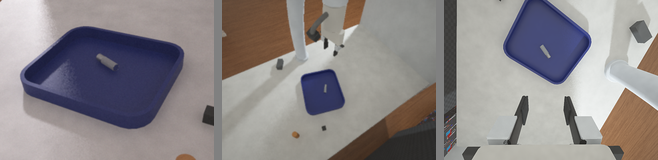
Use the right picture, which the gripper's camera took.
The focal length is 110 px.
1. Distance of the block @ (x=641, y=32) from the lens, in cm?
36 cm
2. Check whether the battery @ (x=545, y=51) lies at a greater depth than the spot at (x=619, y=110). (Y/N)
N
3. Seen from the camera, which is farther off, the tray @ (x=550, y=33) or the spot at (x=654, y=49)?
the spot at (x=654, y=49)
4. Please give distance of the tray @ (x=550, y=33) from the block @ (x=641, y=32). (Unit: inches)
12 in
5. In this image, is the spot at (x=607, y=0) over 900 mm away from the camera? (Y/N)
N
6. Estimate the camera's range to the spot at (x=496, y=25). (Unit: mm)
357 mm
